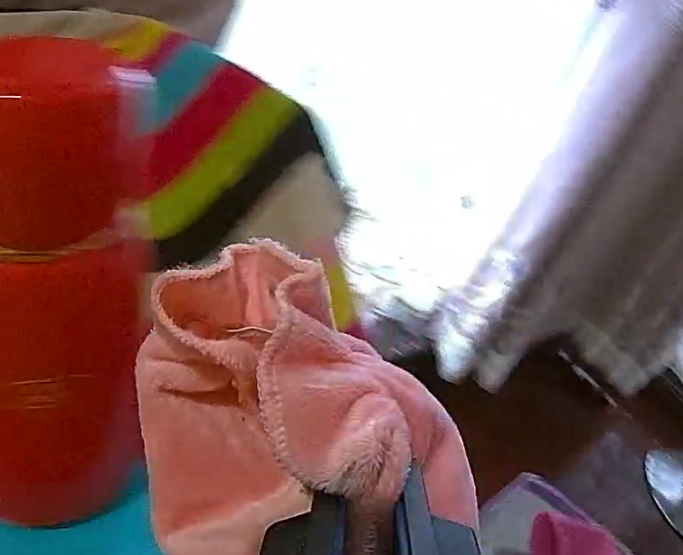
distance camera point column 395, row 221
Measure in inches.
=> 45.9 inches
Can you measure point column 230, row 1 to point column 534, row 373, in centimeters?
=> 150.1 centimeters
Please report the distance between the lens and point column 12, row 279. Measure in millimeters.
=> 181 millimeters
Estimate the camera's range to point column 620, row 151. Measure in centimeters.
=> 100.9 centimeters
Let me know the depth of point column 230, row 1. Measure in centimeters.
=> 57.2 centimeters
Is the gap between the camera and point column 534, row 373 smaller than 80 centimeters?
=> no
